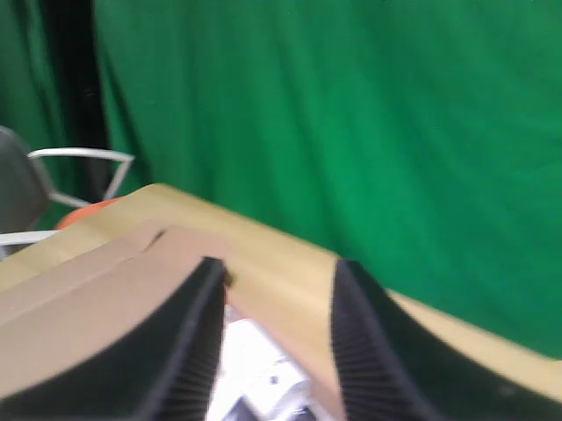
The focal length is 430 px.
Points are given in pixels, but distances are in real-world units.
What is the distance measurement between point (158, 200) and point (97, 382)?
37.43 inches

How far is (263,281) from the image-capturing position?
0.72m

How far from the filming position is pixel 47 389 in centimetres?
6.0

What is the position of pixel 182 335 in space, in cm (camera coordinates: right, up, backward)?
(-1.8, -2.6, -7.9)

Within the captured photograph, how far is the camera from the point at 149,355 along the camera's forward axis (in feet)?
0.23

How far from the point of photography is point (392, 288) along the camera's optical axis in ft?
2.37

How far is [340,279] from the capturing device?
0.356 ft

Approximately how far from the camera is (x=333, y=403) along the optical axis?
0.46 metres

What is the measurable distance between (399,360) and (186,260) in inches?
26.67

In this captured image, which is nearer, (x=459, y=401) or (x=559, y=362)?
(x=459, y=401)

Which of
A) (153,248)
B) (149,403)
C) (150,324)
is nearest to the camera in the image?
(149,403)

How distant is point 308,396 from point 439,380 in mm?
457

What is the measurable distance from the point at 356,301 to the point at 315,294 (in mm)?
612

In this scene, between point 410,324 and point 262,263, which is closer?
point 410,324

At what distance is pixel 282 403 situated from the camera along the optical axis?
45.3cm

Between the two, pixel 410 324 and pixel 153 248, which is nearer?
pixel 410 324

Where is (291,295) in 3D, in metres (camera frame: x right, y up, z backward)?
(0.020, -0.161, -0.691)

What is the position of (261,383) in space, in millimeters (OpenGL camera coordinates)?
(-19, -201, -459)

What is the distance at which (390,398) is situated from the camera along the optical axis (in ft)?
0.23

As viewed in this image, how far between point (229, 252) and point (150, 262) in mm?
144

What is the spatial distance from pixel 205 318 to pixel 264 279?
645mm

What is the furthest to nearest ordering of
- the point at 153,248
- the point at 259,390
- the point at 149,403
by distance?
the point at 153,248 > the point at 259,390 > the point at 149,403

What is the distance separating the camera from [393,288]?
720 millimetres
